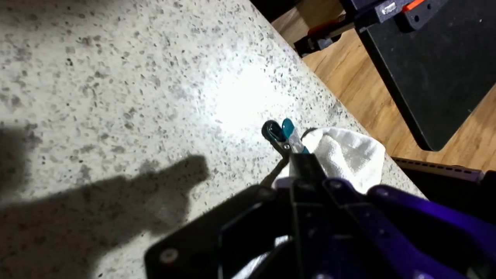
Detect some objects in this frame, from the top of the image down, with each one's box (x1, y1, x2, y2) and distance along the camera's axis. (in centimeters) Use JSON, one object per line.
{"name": "black flat panel", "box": [359, 0, 496, 151], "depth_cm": 36.0}
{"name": "white cloth", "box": [277, 127, 385, 194], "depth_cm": 27.1}

